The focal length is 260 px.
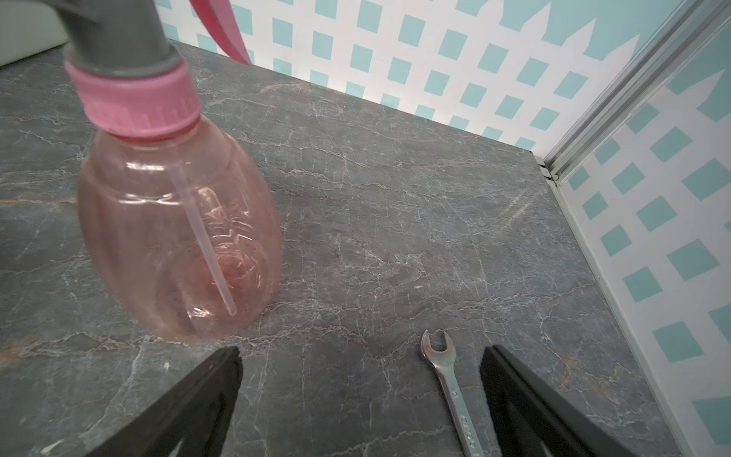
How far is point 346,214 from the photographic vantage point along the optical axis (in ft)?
0.795

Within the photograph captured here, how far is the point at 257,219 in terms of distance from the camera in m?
0.121

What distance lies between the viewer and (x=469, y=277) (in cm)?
23.0

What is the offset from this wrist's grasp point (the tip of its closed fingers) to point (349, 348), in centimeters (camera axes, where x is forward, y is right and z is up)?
(7.7, -0.8, -2.9)

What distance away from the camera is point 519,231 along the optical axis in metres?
0.283

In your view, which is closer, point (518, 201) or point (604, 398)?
point (604, 398)

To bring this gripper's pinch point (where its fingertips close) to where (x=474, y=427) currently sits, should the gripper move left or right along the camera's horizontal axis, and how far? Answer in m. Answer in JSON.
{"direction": "right", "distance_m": 0.071}

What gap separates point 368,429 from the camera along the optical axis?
0.485 feet

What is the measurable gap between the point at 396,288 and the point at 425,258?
0.145ft

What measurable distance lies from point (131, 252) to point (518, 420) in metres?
0.144

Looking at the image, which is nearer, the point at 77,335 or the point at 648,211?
the point at 77,335

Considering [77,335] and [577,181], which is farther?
[577,181]

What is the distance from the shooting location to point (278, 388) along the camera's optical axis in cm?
15.0

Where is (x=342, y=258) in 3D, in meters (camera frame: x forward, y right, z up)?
(0.213, -0.015, -0.029)

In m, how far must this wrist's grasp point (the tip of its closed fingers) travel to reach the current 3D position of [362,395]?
0.079

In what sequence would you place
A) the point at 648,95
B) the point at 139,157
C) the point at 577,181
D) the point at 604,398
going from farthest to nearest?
the point at 577,181
the point at 648,95
the point at 604,398
the point at 139,157

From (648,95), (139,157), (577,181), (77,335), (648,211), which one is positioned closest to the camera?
(139,157)

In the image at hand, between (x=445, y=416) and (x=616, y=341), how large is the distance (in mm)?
182

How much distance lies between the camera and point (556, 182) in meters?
0.426

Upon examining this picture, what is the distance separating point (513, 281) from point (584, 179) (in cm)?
28.1

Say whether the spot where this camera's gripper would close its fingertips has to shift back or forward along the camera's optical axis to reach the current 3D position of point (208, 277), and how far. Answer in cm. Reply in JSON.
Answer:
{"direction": "forward", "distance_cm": 1.8}

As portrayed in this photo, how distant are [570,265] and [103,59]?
14.17 inches

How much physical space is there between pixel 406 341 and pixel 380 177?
0.536 feet

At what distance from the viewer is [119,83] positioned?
6.9cm

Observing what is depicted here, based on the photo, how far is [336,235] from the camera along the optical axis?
0.225 m

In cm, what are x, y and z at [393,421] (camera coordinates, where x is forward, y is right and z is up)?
(15.3, 2.0, -11.1)

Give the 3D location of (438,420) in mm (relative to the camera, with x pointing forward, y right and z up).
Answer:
(158, 48, -115)
